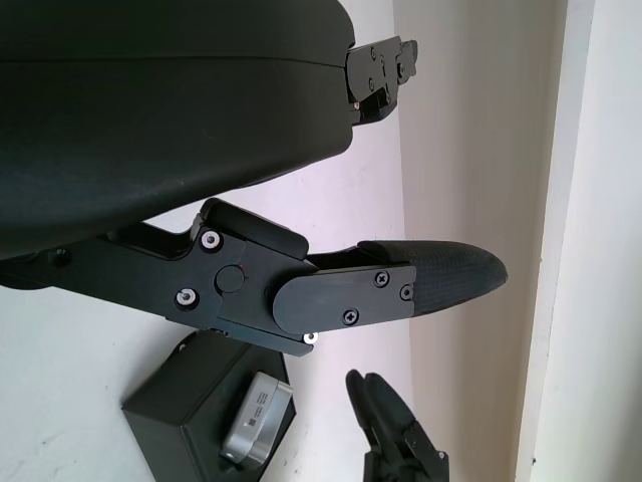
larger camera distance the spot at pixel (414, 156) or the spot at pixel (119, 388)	spot at pixel (414, 156)
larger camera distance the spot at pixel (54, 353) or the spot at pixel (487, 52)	spot at pixel (487, 52)
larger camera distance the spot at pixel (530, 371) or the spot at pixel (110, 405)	spot at pixel (530, 371)
